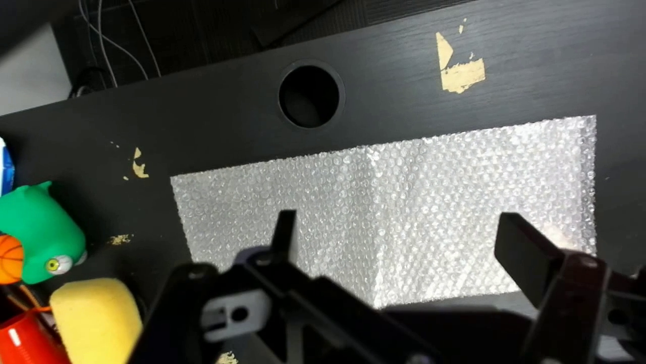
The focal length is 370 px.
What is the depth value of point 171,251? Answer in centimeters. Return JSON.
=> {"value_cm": 50.9}
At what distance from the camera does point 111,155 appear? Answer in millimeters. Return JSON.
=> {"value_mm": 484}
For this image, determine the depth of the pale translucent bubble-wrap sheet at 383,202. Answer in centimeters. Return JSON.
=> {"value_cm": 46.6}
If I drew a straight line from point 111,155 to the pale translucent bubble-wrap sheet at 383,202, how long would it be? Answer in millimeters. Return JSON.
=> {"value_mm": 358}
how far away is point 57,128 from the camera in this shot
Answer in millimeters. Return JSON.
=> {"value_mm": 481}
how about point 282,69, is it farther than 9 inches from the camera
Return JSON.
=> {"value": true}
